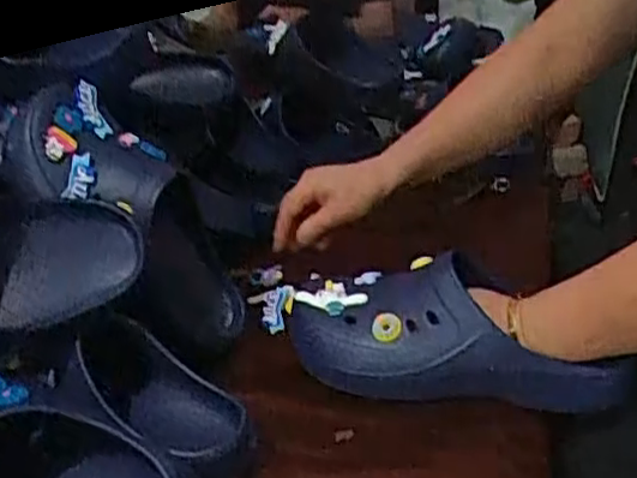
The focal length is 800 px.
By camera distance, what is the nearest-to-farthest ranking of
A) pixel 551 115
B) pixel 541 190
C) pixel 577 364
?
pixel 577 364
pixel 541 190
pixel 551 115

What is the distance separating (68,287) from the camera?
0.666 metres

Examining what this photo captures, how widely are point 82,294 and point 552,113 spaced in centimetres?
80.7

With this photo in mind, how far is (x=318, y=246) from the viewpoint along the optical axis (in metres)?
0.875

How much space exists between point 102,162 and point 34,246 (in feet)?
0.339

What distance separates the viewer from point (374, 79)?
3.764 ft

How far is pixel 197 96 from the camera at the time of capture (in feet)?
3.171

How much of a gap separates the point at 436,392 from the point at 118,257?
28.4 cm

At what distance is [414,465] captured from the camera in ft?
2.006

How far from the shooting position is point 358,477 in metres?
0.602

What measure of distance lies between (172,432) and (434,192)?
447 millimetres

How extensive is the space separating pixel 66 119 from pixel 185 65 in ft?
0.797

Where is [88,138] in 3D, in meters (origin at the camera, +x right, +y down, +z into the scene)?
(-0.207, -0.090, 0.728)

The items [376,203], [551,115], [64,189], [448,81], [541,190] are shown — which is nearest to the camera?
[64,189]

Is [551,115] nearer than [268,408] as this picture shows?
No

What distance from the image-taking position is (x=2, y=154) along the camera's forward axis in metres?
0.724

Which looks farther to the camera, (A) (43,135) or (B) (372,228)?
(B) (372,228)

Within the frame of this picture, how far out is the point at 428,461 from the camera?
0.608m

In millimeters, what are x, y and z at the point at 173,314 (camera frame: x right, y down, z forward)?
(-135, 70, 755)

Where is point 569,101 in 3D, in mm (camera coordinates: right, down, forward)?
(377, -206, 1200)

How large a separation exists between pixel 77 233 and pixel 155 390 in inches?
5.62

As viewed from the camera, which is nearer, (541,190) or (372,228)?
(372,228)

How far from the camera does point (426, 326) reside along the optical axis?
0.661 meters
